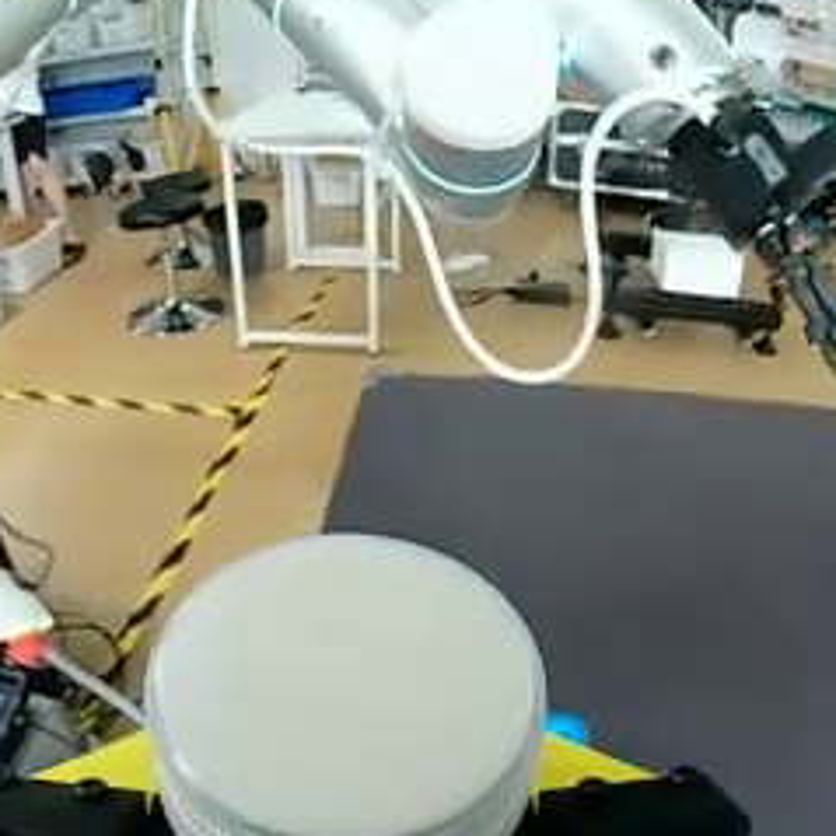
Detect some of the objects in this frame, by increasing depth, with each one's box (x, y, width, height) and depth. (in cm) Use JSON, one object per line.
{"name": "white table", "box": [220, 91, 179, 262], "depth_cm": 204.3}
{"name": "white box", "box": [651, 231, 94, 70], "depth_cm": 237.4}
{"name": "black stool", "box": [119, 171, 105, 165], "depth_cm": 239.7}
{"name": "blue plastic bin", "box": [42, 73, 115, 49], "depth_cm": 369.2}

